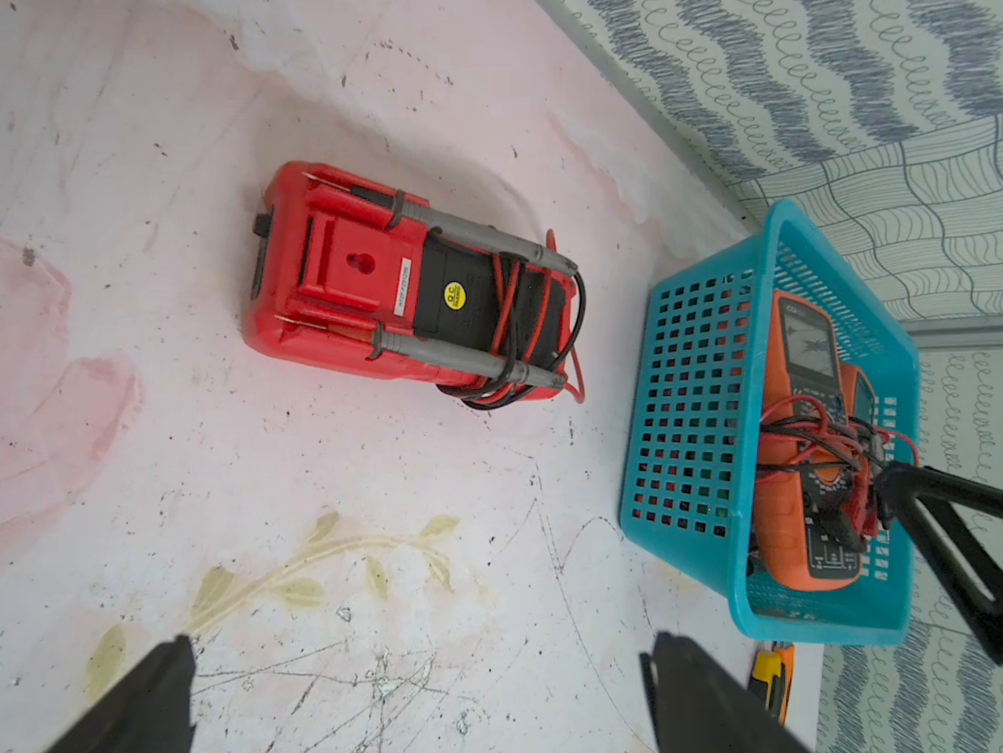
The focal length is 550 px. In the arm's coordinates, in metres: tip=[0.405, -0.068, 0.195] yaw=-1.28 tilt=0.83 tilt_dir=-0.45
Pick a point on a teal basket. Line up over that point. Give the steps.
Teal basket: pixel (692, 413)
Spot straight below the gripper: (182, 523)
Error right in the picture ≈ 0.318 m
Error up in the picture ≈ 0.047 m
Picture right, in the arm's axes = (cos(yaw), sin(yaw)) = (cos(-1.28), sin(-1.28)) = (0.287, -0.958)
Picture up, in the arm's axes = (-sin(yaw), cos(yaw)) = (0.958, 0.287)
Move = error right × picture right + error up × picture up = 0.318 × (0.287, -0.958) + 0.047 × (0.958, 0.287) = (0.136, -0.291) m
New position = tip + move = (0.405, -0.068) + (0.136, -0.291) = (0.541, -0.359) m
Length of the move = √(0.136² + (-0.291)²) = 0.321 m
Lined up to begin with (within 0.02 m)? 0.321 ≥ 0.02, so no
